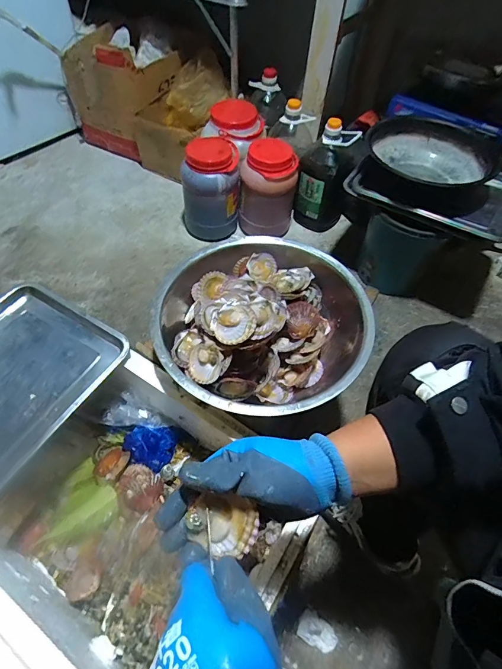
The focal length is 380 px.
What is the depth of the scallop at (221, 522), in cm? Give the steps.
Edge pixels: (183, 522), (259, 522)
True size ≈ 7.1 cm
Size in the image = 259 - 183 = 76 px
Distance from the camera = focal length * true size / size in the image = 380 * 7.1 / 76 = 35.5 cm
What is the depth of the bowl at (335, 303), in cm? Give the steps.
Edge pixels: (151, 328), (376, 330)
True size ≈ 40.1 cm
Size in the image = sqrt((376 - 151)^2 + (330 - 328)^2) = 225 px
Distance from the camera = focal length * true size / size in the image = 380 * 40.1 / 225 = 67.7 cm
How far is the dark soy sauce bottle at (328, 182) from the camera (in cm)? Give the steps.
Edge pixels: (341, 119), (302, 227)
True size ≈ 36.7 cm
Size in the image = sqrt((341 - 302)^2 + (227 - 119)^2) = 115 px
Distance from the camera = focal length * true size / size in the image = 380 * 36.7 / 115 = 121.3 cm
